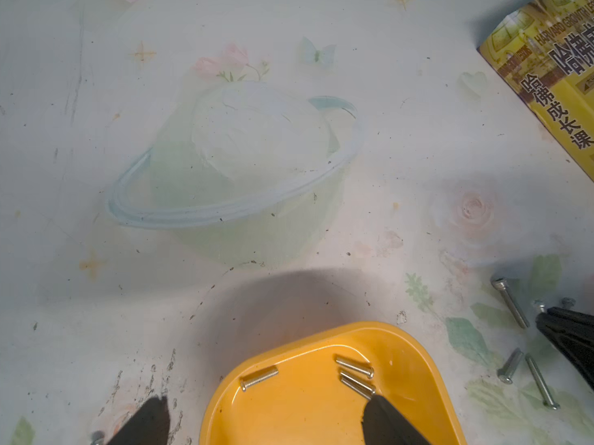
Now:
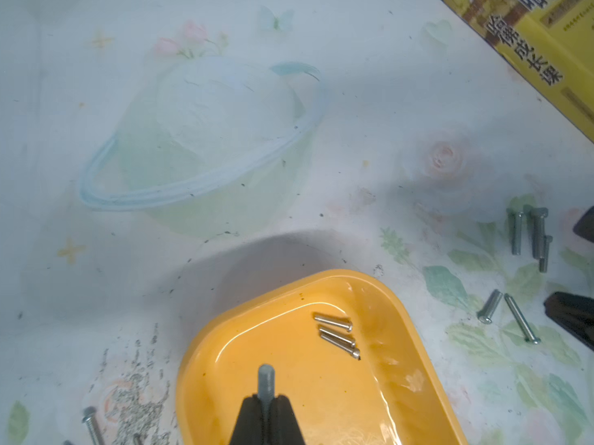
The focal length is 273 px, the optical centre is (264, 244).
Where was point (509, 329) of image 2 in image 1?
[528, 391]
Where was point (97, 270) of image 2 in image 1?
[119, 287]
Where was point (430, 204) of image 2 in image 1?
[457, 254]
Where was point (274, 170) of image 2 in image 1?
[305, 203]
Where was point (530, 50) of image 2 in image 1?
[564, 112]
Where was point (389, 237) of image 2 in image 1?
[415, 283]
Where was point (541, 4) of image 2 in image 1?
[578, 70]
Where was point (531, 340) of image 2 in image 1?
[550, 405]
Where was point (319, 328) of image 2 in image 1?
[339, 372]
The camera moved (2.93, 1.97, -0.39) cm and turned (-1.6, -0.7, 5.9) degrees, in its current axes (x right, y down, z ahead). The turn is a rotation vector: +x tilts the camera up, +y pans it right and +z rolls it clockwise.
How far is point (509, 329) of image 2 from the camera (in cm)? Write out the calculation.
Same point in image 1: (528, 391)
Lens distortion: small, but non-square pixels can throw off triangulation
Depth ~ 25.8 cm
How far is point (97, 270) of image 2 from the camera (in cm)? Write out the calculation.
Same point in image 1: (119, 287)
Lens distortion: small
Without the rotation = (119, 287) rotated by (1.6, 0.7, -5.9) degrees = (129, 293)
Parallax in x = 129 - 97 = 32 px
Pixels from centre = 129 - 264 = -135 px
Depth = (focal length * move right - pixels from centre * move ahead) / parallax = (273 * 2.93 - (-135) * (-0.39)) / 32 = (799.89 - 52.65) / 32 = 747.24 / 32 = 23.4 cm
